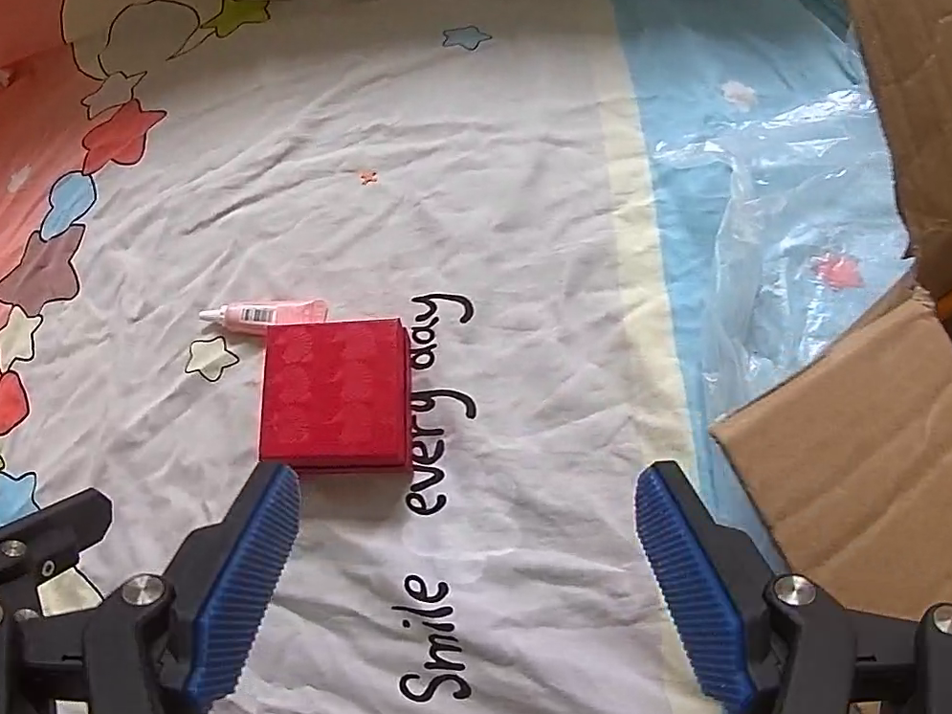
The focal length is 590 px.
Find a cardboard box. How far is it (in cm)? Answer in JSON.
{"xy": [880, 479], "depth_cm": 10.3}
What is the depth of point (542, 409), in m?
0.286
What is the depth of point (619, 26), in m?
0.393
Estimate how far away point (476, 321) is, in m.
0.308
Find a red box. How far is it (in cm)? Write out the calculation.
Position in the image: (338, 381)
Edge pixels: (334, 322), (334, 470)
Apparent span = 470 - 322 = 148 px
True span: about 7.0 cm
Depth = focal length * true span / apparent span = 590 * 7.0 / 148 = 27.9 cm
